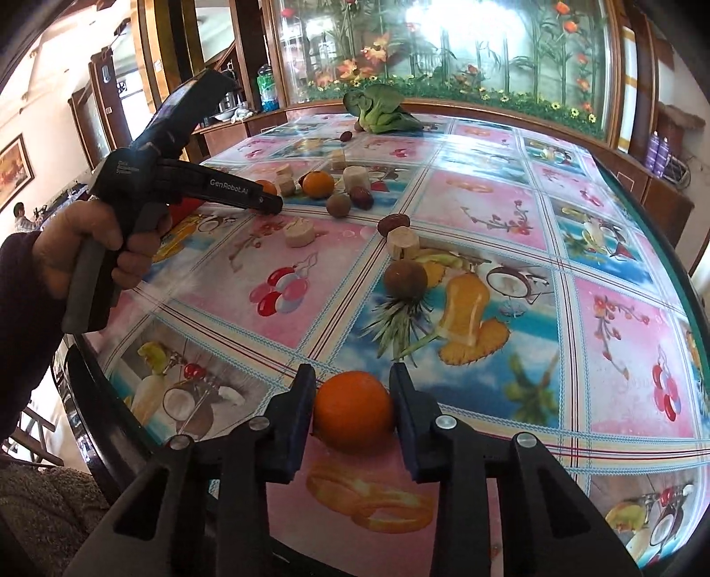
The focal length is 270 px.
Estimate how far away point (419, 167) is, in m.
0.306
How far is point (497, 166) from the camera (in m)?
0.314
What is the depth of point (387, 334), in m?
0.146
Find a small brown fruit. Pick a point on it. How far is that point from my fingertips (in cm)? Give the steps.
Where the fingertips would meet: pixel (354, 375), depth ≈ 12.9 cm
Small brown fruit: pixel (405, 277), depth ≈ 15.4 cm
Ahead = object depth − fingertip depth = 15.4 − 12.9 = 2.5 cm
Right of the fingertips ≈ 2.9 cm
Down from the fingertips ≈ -4.9 cm
Distance = √(ahead² + right² + down²) = √(2.5² + 2.9² + (-4.9)²) = 6.2 cm
